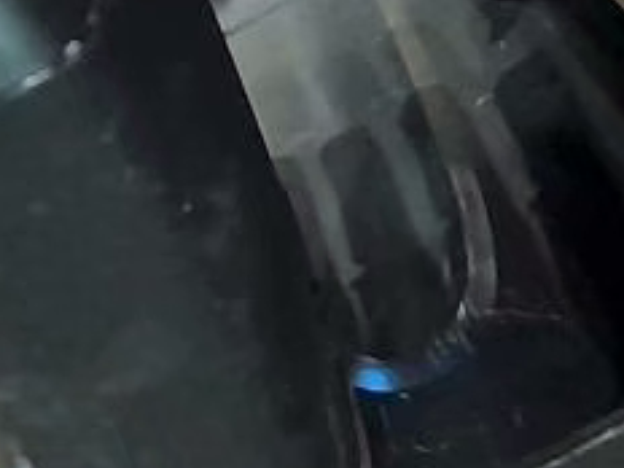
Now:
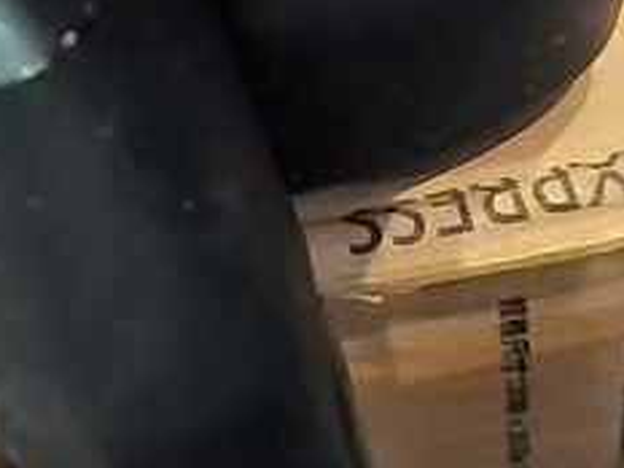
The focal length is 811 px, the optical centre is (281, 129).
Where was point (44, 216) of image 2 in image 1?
on the gripper
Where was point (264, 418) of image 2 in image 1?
on the gripper
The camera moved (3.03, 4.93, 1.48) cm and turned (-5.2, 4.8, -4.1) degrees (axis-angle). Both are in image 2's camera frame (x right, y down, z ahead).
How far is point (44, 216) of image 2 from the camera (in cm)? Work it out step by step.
In image 1: it moves with the camera, so can't triangulate
Depth by eye ≈ 7.1 cm
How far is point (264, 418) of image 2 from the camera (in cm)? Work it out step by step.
In image 1: it moves with the camera, so can't triangulate
Depth by eye ≈ 9.2 cm
